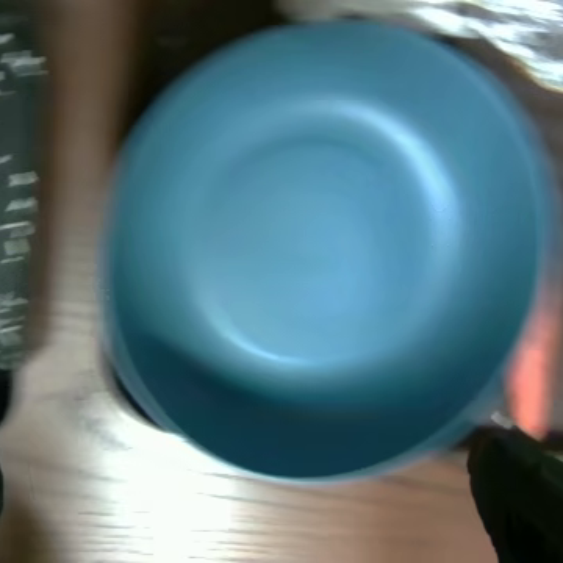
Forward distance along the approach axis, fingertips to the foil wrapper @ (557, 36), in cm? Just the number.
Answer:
18.4
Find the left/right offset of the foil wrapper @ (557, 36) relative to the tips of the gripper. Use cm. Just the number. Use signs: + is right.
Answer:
+14.8
